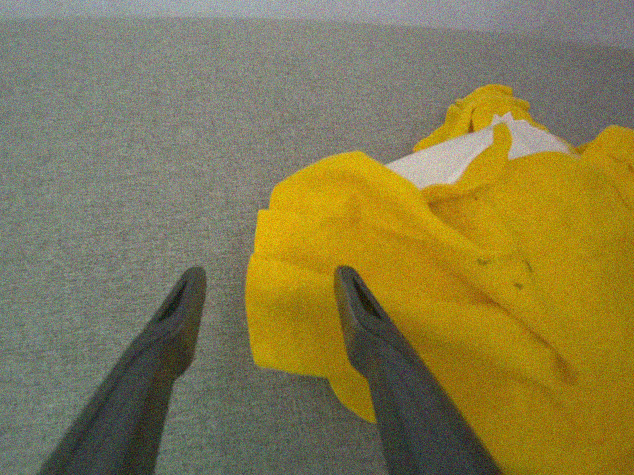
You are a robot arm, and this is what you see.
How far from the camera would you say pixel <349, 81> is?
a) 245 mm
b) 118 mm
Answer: a
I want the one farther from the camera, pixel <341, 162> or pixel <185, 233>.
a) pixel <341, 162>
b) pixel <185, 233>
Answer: b
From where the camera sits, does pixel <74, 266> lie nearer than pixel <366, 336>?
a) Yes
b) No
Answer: b
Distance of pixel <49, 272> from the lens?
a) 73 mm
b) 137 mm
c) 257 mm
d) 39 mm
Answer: b
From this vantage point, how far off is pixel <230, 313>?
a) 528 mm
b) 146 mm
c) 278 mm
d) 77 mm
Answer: b
